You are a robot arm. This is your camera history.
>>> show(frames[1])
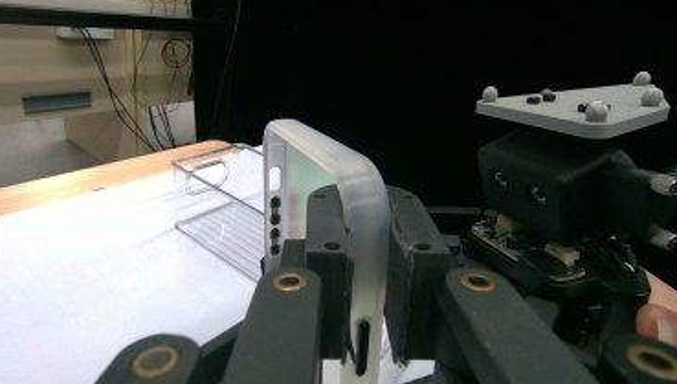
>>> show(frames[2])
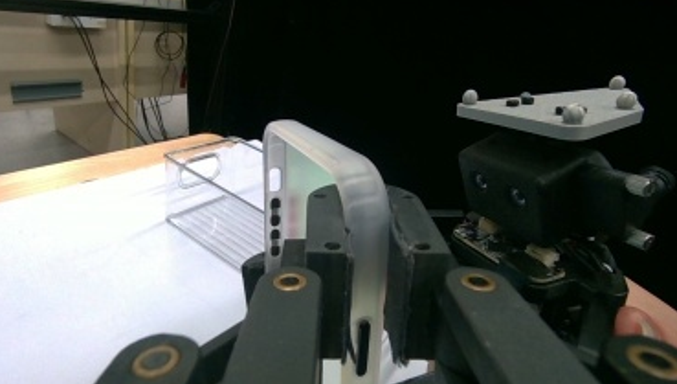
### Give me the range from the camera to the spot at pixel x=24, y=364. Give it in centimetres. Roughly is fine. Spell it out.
twenty-four centimetres

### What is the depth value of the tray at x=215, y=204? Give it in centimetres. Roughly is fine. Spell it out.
forty-four centimetres

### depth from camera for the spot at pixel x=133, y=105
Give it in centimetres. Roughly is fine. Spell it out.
one hundred fifty-five centimetres

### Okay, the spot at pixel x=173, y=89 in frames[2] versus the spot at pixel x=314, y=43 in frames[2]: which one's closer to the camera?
the spot at pixel x=314, y=43 in frames[2]

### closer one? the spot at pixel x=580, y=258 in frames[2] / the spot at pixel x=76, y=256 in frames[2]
the spot at pixel x=580, y=258 in frames[2]

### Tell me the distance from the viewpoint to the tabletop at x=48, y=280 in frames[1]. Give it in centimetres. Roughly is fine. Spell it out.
thirty-one centimetres

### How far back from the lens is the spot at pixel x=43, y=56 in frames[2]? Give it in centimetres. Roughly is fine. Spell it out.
one hundred twenty-three centimetres

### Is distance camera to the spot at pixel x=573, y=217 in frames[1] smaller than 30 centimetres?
yes

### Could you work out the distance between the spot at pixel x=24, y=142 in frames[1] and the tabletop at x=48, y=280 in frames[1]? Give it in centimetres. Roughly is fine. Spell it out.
one hundred ninety-eight centimetres

